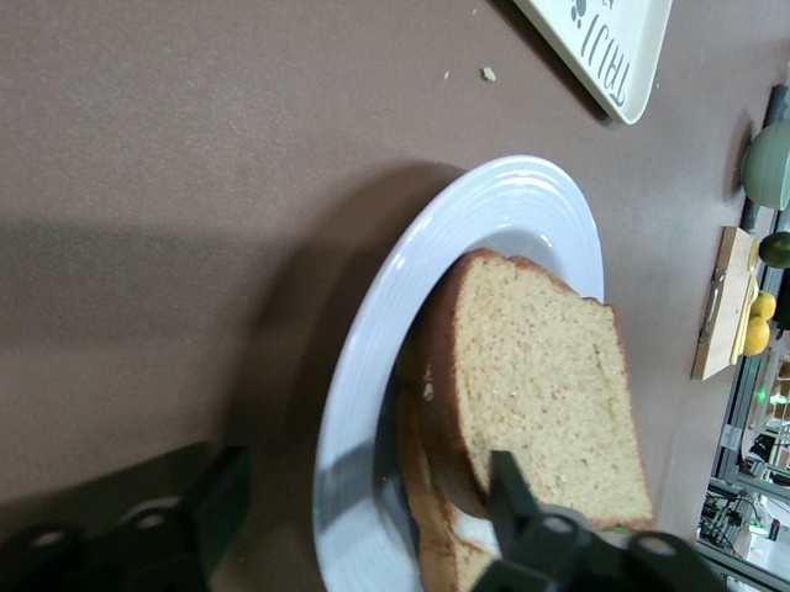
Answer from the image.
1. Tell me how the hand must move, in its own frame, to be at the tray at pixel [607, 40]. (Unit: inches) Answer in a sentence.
Shift 5.6 inches right, 8.5 inches up and 6.1 inches forward.
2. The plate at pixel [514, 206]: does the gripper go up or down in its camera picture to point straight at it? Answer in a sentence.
The gripper should go up.
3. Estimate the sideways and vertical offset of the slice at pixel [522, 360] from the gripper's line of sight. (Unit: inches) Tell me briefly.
2.4 inches right and 1.4 inches up, then it's aligned.
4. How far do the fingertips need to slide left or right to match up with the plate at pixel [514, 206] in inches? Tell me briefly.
Something like 2.3 inches right.
